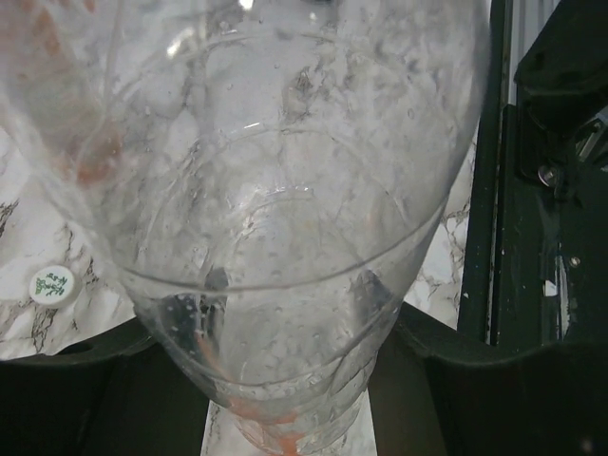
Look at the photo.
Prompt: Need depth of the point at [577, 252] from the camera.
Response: The distance between the lens and the point at [577, 252] is 37 centimeters.

